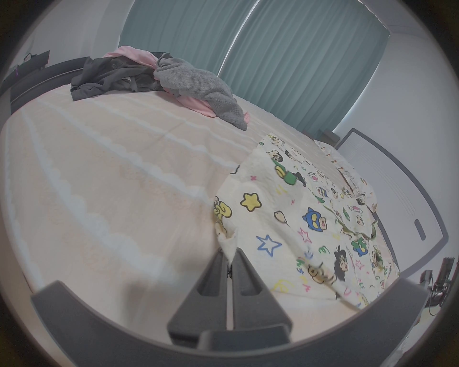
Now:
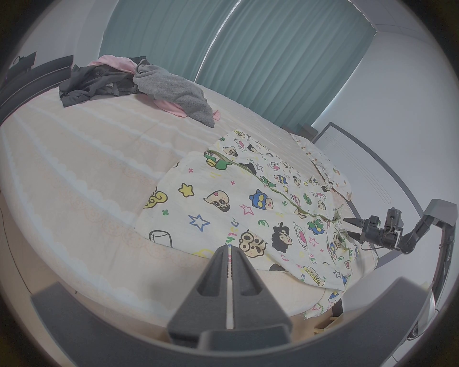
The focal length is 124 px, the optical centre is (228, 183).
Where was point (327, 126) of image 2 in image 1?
[349, 132]
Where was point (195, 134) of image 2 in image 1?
[230, 137]
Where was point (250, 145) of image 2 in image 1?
[286, 151]
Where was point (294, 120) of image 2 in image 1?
[315, 126]
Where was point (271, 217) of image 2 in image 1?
[330, 241]
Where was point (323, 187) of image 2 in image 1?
[357, 200]
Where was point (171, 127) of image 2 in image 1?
[201, 127]
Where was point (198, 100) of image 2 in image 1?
[228, 99]
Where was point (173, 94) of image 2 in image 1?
[202, 90]
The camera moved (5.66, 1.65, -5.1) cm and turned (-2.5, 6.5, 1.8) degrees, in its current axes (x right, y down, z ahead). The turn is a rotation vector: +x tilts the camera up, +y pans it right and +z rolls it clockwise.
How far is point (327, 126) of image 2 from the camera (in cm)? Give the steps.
Same point in image 1: (349, 132)
Lens distortion: too large to triangulate
Depth by eye ≈ 117.6 cm
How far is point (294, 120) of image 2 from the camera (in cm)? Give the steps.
Same point in image 1: (315, 126)
Lens distortion: too large to triangulate
Depth by eye ≈ 151.1 cm
